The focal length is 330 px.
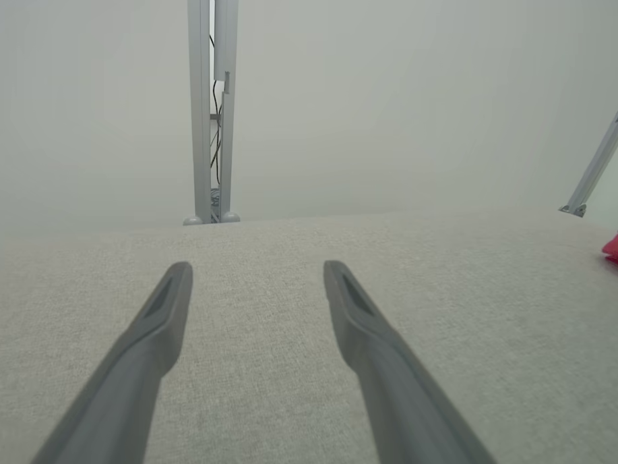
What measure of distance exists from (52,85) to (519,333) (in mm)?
628

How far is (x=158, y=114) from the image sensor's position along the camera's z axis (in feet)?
1.69

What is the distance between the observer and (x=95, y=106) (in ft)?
1.56

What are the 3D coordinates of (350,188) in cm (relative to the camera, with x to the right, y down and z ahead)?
(8.7, -9.4, 73.2)

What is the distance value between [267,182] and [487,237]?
0.39 metres

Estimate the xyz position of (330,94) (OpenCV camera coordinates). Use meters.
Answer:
(0.037, -0.249, 0.614)

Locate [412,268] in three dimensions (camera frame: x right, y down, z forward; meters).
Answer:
(0.092, 0.033, 0.314)

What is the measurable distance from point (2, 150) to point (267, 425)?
0.58 m

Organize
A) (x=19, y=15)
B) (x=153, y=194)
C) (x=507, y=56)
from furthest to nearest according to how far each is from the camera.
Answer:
(x=507, y=56) → (x=153, y=194) → (x=19, y=15)

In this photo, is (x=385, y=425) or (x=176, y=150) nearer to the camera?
(x=385, y=425)

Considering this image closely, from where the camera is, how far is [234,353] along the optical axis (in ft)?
0.63

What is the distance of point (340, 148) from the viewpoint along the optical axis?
0.67 meters

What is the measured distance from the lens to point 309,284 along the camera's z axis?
0.874 ft

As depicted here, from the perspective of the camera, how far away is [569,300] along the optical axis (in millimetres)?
303

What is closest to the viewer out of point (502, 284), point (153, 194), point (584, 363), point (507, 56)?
point (584, 363)

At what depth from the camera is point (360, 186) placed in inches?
28.96

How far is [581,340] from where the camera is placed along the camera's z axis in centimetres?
25.5

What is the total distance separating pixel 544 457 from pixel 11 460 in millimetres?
254

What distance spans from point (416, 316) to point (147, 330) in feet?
0.72

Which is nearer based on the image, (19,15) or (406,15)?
(19,15)

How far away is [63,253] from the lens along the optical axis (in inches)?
10.51

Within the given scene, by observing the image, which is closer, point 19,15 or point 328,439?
point 328,439

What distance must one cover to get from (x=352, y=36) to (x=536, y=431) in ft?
1.94
